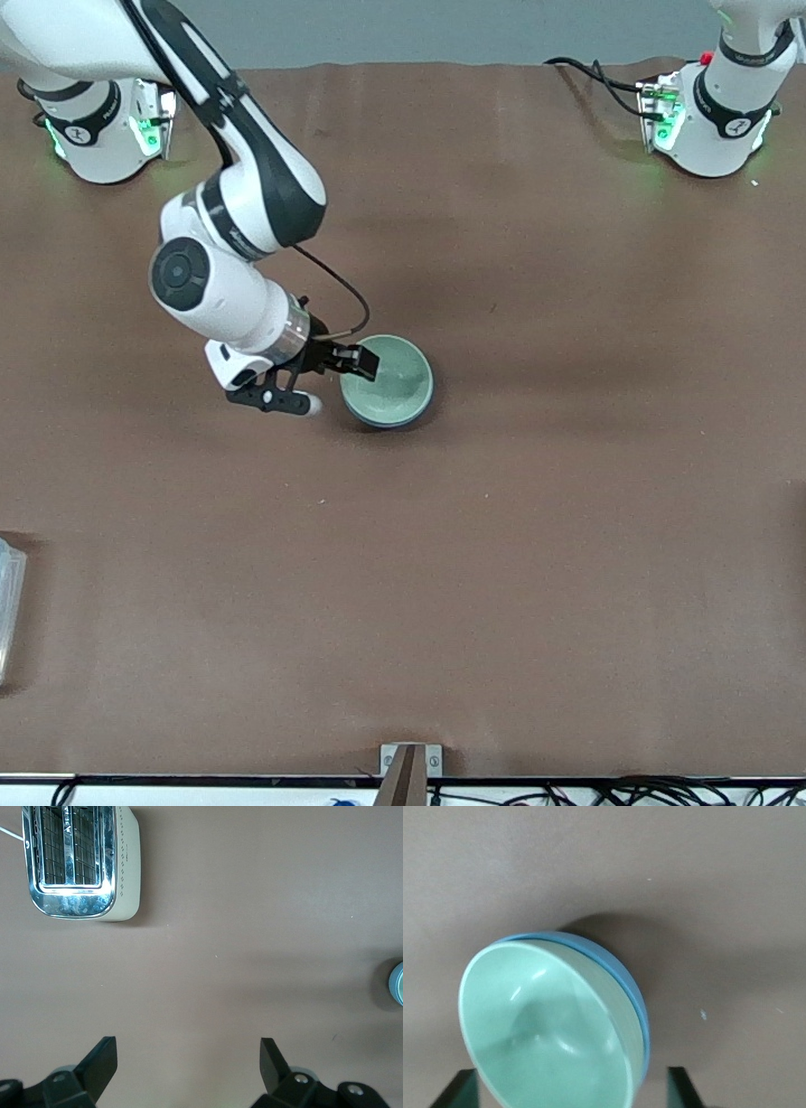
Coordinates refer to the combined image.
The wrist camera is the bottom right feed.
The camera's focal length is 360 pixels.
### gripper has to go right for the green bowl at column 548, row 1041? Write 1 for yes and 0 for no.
0

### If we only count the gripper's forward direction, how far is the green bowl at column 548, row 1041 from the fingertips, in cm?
11.6 cm.

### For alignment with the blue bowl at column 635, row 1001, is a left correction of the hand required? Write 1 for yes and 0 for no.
0

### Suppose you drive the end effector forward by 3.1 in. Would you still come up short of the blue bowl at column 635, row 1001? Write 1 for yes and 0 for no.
0

